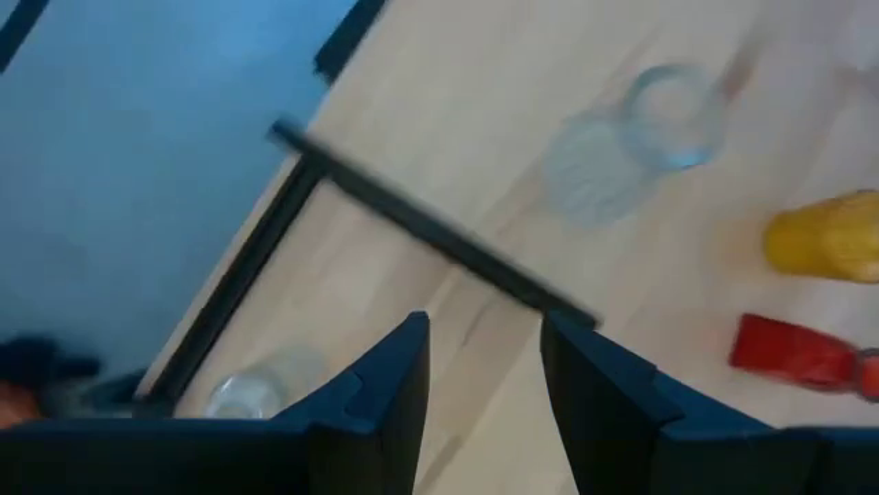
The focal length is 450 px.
Exercise: find the lateral displacement from the fingertips to the yellow vase at (822, 235). Give it in centimetres.
Answer:
right: 28.4
Determine if the end effector, advanced 50 centimetres along its pointing direction, would still be short of the yellow vase at (822, 235).
Answer:
No
